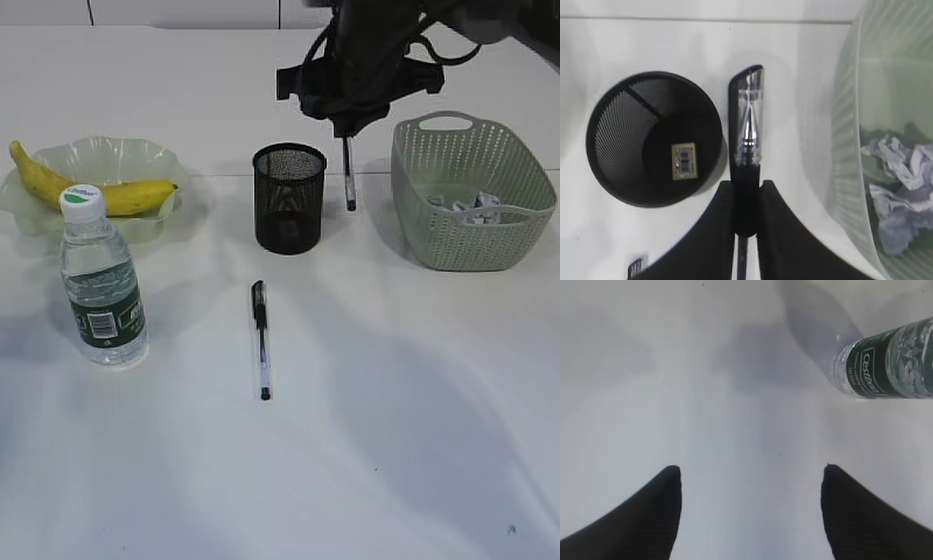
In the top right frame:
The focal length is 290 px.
<question>Sanity check: how long is the eraser at (x=684, y=162) really? Tell me briefly.</question>
<answer>3.3 cm, roughly.</answer>
<question>How wide should I open the fingers to get around the eraser at (x=684, y=162)? Tell me briefly.</question>
<answer>I'd say 2.2 cm.</answer>
